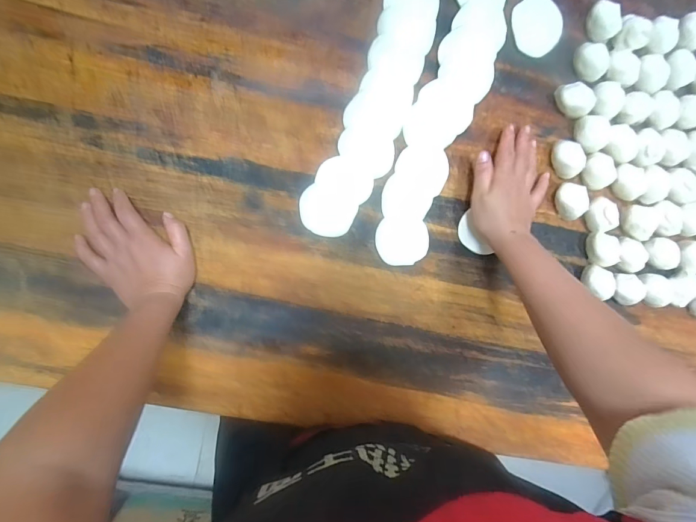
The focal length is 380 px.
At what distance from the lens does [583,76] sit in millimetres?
505

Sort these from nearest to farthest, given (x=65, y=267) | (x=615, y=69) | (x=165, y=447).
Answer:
(x=65, y=267), (x=615, y=69), (x=165, y=447)

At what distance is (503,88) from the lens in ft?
1.652

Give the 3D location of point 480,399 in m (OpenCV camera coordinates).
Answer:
(0.182, 0.190, 0.526)

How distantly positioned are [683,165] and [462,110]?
0.335 meters

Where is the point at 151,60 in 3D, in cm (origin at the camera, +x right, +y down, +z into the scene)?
(-23.1, -23.6, 45.1)

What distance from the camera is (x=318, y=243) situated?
48.5 cm

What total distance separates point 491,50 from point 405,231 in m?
0.255

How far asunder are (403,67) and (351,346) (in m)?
0.359

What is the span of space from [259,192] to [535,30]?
1.368 ft

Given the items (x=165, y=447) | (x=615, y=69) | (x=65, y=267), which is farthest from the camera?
(x=165, y=447)

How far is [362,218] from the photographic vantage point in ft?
1.602

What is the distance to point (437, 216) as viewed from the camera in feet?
1.654

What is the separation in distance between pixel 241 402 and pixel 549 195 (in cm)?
49.0

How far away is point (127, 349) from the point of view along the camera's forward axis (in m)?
0.309

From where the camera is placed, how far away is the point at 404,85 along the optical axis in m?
0.478

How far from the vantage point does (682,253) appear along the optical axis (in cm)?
53.4

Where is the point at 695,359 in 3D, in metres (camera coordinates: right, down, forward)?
(0.512, 0.146, 0.566)

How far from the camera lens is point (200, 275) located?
466mm

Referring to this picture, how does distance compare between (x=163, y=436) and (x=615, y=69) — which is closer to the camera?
(x=615, y=69)

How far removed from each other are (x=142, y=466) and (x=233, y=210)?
47.03 inches

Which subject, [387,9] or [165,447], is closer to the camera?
[387,9]

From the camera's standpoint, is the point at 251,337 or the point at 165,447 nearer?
the point at 251,337
